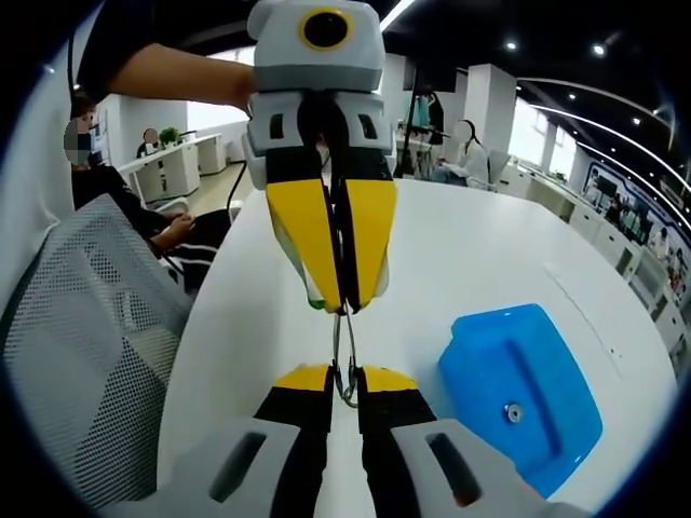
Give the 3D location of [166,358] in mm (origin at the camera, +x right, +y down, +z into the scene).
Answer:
(-188, 99, 166)

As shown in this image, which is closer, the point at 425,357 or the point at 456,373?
the point at 456,373

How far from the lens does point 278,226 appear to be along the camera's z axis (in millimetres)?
88

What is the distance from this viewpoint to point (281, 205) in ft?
0.278

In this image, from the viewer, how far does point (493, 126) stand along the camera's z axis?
282.3 cm

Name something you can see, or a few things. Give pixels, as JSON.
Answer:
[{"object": "tweezers", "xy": [336, 343]}]

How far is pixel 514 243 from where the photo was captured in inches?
15.44

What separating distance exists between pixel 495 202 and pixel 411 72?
1530 mm

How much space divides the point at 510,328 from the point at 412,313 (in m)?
0.109

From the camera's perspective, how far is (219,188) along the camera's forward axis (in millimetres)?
2637

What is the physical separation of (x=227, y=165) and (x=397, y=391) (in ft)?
15.413

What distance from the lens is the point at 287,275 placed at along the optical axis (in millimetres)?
266

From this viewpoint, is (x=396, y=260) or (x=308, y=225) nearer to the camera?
(x=308, y=225)

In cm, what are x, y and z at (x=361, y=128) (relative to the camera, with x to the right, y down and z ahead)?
(0.7, -6.8, 10.1)

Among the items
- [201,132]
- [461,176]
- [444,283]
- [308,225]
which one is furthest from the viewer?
[201,132]

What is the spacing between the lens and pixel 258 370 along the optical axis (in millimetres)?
166

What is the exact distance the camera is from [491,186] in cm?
176.8

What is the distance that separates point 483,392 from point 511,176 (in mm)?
3477
